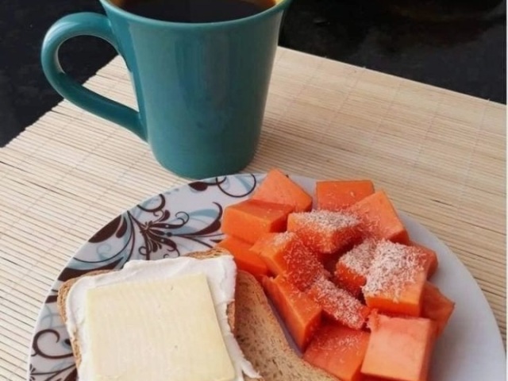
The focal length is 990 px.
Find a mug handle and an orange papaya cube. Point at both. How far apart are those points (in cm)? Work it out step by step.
Mug handle: at (75, 88), depth ~ 61.3 cm
Orange papaya cube: at (294, 309), depth ~ 52.8 cm
Offset across the image ~ 18.2 cm
Depth offset = 61.3 - 52.8 = 8.5 cm
Total distance = sqrt(offset across the image**2 + depth offset**2) = sqrt(18.2**2 + 8.5**2) = 20.1 cm
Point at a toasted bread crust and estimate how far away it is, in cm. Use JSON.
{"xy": [98, 272], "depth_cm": 54.6}
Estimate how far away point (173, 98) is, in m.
0.587
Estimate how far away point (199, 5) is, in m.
0.588
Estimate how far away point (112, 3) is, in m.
0.567
